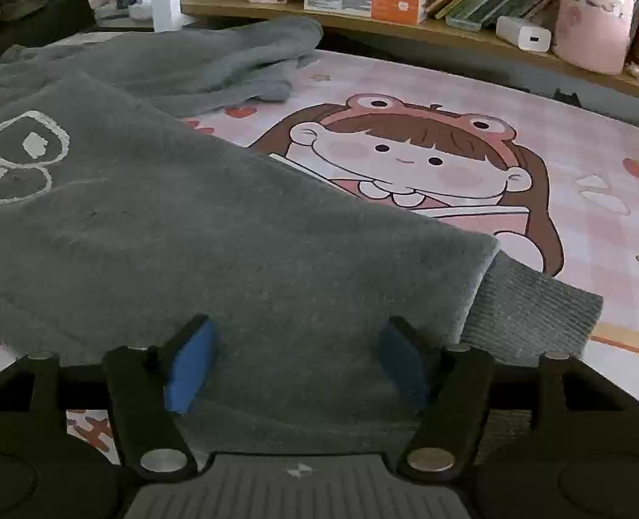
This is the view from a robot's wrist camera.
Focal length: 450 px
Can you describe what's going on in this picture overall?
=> A dark gripper with two blue-padded fingers is positioned over a grey piece of clothing with a ribbed cuff. The clothing is spread on a pink checked surface printed with a cartoon girl. Behind it, a wooden shelf holds various small items.
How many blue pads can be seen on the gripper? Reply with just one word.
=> Two
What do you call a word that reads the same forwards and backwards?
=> A word like that is called a palindrome.
I'd like to know which is nearer the camera: point x=322, y=396 or the frog hat at x=438, y=118.
=> point x=322, y=396
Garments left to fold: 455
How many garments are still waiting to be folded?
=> There are 455 garments left to fold.
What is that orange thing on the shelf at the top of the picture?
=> It looks like a small orange box with white markings.
